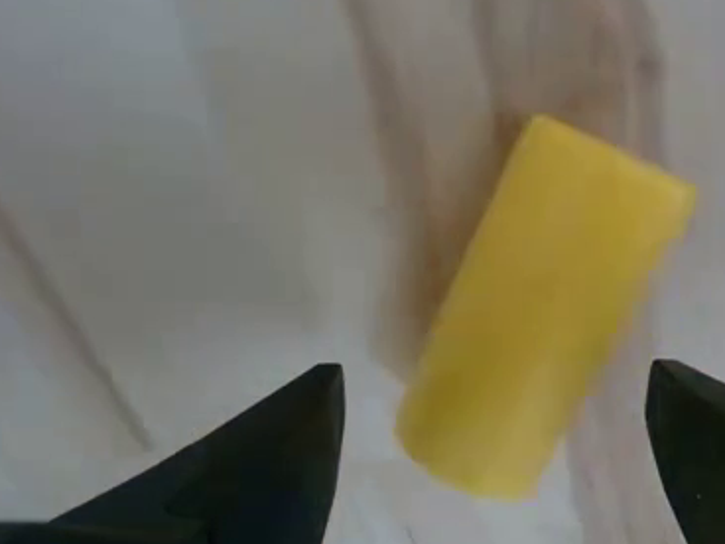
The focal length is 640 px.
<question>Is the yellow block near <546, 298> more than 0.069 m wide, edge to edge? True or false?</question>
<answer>False</answer>
